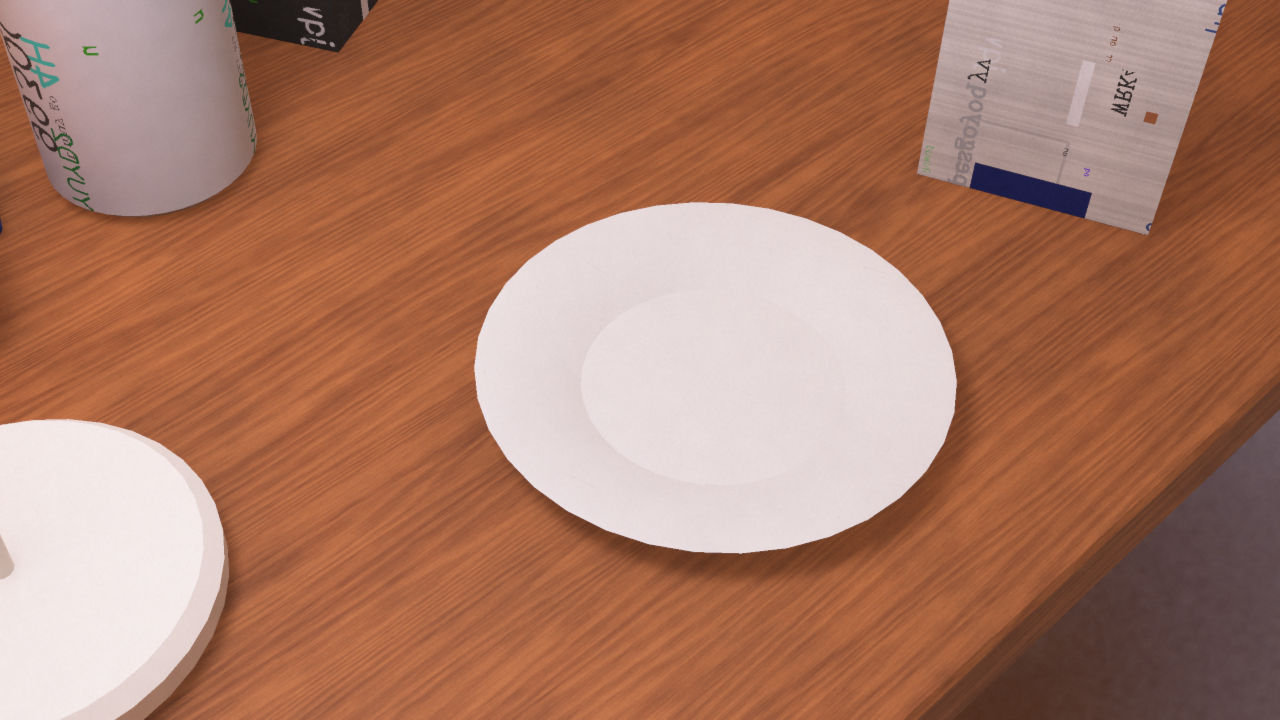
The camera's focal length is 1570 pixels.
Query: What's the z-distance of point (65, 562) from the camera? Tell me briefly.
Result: Approximately 44.3 centimetres.
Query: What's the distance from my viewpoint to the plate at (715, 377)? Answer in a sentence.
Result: The camera is 51.6 centimetres from the plate at (715, 377).
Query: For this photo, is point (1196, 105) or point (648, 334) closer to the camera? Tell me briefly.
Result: Point (648, 334).
